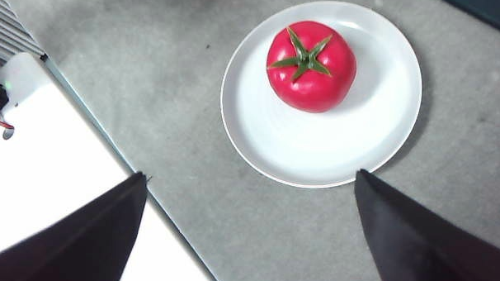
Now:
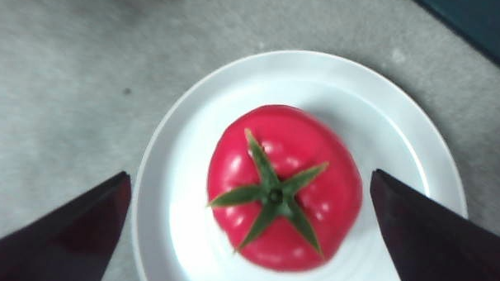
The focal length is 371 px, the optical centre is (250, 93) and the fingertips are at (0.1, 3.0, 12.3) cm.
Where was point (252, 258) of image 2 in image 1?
[293, 94]
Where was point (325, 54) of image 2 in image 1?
[333, 2]
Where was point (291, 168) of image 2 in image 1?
[313, 45]
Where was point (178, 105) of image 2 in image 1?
[244, 41]
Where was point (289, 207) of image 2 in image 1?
[312, 63]
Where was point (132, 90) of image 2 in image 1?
[211, 45]
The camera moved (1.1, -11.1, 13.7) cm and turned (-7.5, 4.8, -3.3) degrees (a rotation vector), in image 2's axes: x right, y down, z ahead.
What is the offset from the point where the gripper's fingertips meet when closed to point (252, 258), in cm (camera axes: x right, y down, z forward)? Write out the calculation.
Match in image 1: (293, 94)
Lens distortion: small
Without the rotation = (293, 94) rotated by (7.5, -4.8, 3.3) degrees = (263, 47)
Shift in y = 47 - 258 = -211 px
Pixels from centre = 47 - 93 = -46 px
Depth = (focal length × move down - pixels from centre × move ahead) / shift = (371 × (-11.1) - (-46) × 13.7) / (-211) = (-4118.1 - (-630.2)) / (-211) = -3487.9 / (-211) = 16.5 cm
Right of the camera = (x - centre x) × depth / focal length = (252 - 250) × 16.5 / 371 = 0.1 cm
Down from the camera = (y - centre y) × depth / focal length = (258 - 93) × 16.5 / 371 = 7.3 cm
From the fingertips = (right, down, depth) - fingertips = (0.1, 7.3, 16.5) - (0.1, 3.0, 12.3) = (0.0, 4.3, 4.2) cm
Would closing now pinch that exact spot? no
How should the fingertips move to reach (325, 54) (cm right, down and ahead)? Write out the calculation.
Match in image 1: (333, 2)
Lens distortion: small
Without the rotation = (333, 2) rotated by (7.5, -4.8, 3.3) degrees = (310, -45)
Shift in y = -45 - 54 = -99 px
Pixels from centre = -45 - 93 = -138 px
Depth = (focal length × move down - pixels from centre × move ahead) / shift = (371 × (-11.1) - (-138) × 13.7) / (-99) = (-4118.1 - (-1890.6)) / (-99) = -2227.5 / (-99) = 22.5 cm
Right of the camera = (x - centre x) × depth / focal length = (325 - 250) × 22.5 / 371 = 4.5 cm
Down from the camera = (y - centre y) × depth / focal length = (54 - 93) × 22.5 / 371 = -2.4 cm
From the fingertips = (right, down, depth) - fingertips = (4.5, -2.4, 22.5) - (0.1, 3.0, 12.3) = (4.4, -5.4, 10.2) cm
Would closing now pinch that exact spot? no
